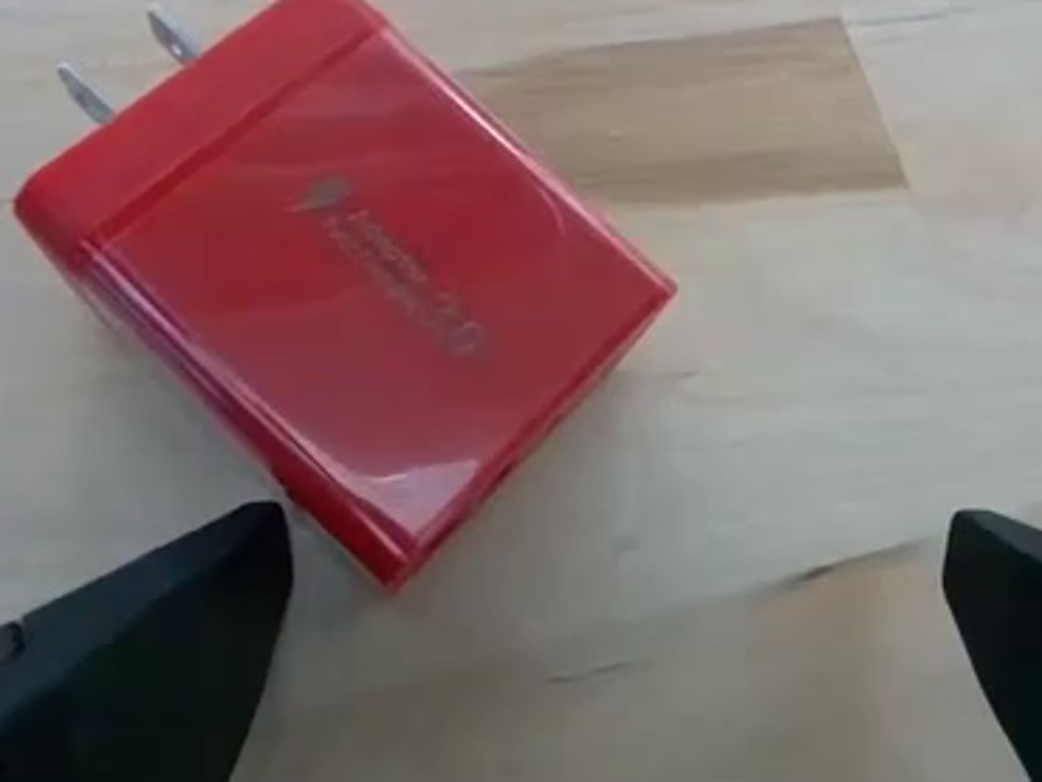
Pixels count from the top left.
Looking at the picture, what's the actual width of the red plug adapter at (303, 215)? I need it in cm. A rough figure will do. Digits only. 5
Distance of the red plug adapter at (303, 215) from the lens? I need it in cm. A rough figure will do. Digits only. 9
